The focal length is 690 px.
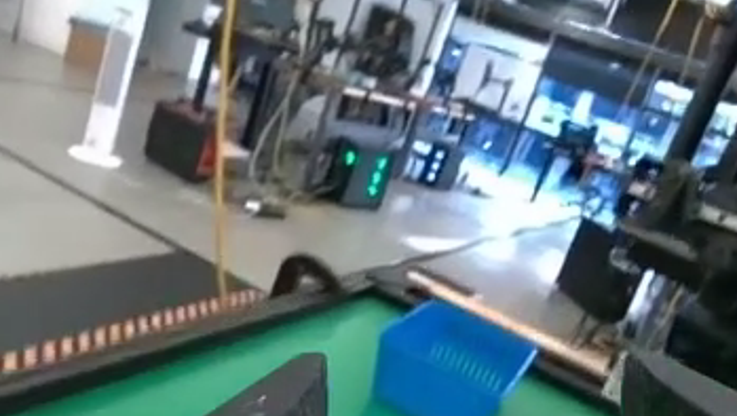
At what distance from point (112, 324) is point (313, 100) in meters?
2.884

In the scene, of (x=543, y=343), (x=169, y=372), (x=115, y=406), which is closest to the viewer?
(x=115, y=406)

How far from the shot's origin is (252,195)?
4257 mm

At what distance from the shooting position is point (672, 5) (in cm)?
464.0

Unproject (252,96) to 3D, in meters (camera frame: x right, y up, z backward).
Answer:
(-0.774, 0.742, -4.750)

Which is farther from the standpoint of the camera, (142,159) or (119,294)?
(142,159)

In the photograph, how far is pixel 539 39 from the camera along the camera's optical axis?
5.118 meters

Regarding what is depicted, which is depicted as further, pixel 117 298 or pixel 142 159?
pixel 142 159

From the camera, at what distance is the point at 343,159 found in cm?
479.4

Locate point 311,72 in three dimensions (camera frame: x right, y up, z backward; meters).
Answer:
(-0.374, 0.894, -4.720)

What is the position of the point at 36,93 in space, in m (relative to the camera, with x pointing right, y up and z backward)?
(-2.372, 0.805, -5.124)

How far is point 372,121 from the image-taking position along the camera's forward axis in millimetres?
5205

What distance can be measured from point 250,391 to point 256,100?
4.752 m

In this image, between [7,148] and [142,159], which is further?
[142,159]

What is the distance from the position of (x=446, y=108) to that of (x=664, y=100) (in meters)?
1.564

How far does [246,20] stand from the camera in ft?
15.077

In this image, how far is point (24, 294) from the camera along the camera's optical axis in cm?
225.2

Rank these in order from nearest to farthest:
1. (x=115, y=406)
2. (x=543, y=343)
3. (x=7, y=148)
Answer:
(x=115, y=406) → (x=543, y=343) → (x=7, y=148)

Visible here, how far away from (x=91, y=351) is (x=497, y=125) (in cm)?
499.1

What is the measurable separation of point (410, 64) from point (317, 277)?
468.6 centimetres

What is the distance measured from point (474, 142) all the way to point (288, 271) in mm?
4712

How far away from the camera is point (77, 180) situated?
359.1cm

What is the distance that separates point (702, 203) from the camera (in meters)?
0.527
